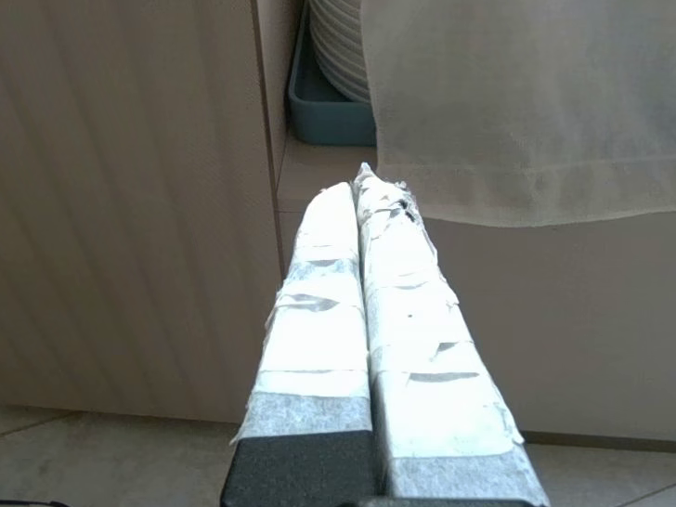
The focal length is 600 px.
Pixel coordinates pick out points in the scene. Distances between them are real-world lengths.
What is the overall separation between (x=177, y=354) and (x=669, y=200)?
45.4 centimetres

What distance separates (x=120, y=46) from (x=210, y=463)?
0.547 m

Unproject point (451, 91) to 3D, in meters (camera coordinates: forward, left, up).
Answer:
(0.415, -0.079, 0.114)

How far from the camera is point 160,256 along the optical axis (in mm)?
482

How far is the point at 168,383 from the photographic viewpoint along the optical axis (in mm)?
648

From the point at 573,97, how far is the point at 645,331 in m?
0.254

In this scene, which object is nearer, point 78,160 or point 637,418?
point 78,160

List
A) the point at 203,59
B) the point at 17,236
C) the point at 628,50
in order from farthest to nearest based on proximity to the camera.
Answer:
the point at 17,236 > the point at 628,50 > the point at 203,59

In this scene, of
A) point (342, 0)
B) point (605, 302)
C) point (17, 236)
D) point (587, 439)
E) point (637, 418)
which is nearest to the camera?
point (342, 0)

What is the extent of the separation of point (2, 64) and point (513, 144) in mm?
337

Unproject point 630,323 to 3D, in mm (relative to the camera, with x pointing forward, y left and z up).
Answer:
(539, -257, -61)

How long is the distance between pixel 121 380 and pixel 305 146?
35.5cm

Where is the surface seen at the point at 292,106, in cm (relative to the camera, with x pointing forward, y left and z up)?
(46.5, 3.7, 11.7)

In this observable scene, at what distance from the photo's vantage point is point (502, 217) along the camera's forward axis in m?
0.430

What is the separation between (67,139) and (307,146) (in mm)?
186

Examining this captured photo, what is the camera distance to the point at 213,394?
2.158 feet

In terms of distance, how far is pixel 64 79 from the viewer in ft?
1.151

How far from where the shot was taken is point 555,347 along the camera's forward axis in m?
0.575

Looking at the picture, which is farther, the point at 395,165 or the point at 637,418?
the point at 637,418

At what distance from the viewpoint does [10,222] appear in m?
0.462

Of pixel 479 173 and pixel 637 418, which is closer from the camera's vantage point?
pixel 479 173

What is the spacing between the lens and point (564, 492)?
2.327 ft

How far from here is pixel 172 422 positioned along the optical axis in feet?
2.494
